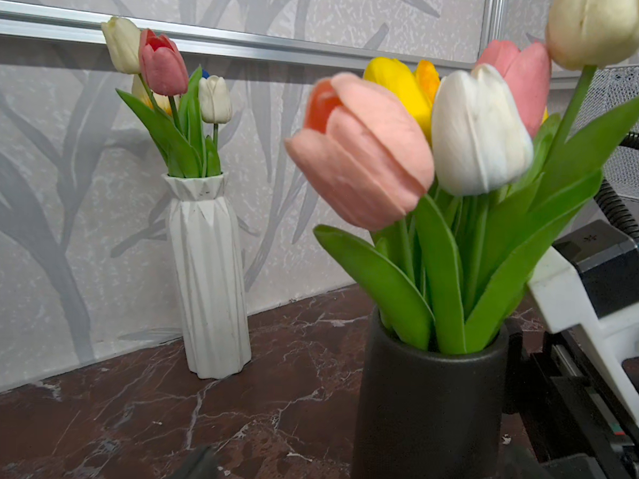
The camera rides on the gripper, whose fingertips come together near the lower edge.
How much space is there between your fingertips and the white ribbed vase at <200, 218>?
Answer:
36.4 cm
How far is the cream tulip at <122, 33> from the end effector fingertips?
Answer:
38.0 cm
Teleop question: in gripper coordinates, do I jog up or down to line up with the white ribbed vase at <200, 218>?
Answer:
down
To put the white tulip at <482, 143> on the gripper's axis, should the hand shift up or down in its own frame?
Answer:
up
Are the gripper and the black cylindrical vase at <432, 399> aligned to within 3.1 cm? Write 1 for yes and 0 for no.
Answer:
0
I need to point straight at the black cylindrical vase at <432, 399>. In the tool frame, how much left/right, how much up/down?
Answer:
right: 3.7 cm / down: 4.4 cm
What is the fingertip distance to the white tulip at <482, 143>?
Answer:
10.5 cm
